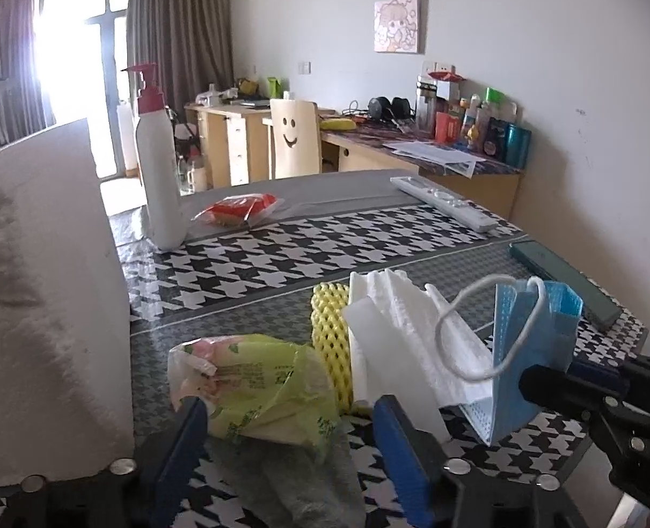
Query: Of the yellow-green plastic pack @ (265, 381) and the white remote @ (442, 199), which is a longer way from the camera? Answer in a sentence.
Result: Of the pair the yellow-green plastic pack @ (265, 381) and the white remote @ (442, 199), the one farther out is the white remote.
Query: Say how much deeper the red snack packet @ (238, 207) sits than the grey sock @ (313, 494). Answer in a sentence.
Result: Measured from the camera, the red snack packet @ (238, 207) sits behind the grey sock @ (313, 494) by 24.9 centimetres.
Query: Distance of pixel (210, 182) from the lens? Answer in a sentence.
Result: Pixel (210, 182) has a depth from the camera of 261.0 centimetres.
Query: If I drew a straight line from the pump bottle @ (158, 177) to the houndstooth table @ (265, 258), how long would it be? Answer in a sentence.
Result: The houndstooth table @ (265, 258) lies at a distance from the pump bottle @ (158, 177) of about 13.3 centimetres.
